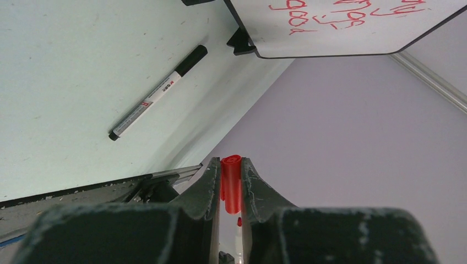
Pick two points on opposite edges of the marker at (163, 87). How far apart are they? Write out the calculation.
Physical size: about 14.1 cm
Edges: (111, 139), (204, 47)
Size in pixels = sqrt((204 - 111)^2 + (139 - 47)^2) = 131 px
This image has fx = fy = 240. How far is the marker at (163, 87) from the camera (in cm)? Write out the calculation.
Distance from the camera = focal length * physical size / size in pixels = 240 * 14.1 / 131 = 25.8 cm
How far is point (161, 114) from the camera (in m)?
0.316
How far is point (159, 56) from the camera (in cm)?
22.4
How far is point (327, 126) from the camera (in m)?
0.796
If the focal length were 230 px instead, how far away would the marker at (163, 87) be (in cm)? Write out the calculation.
Distance from the camera = focal length * physical size / size in pixels = 230 * 14.1 / 131 = 24.8 cm
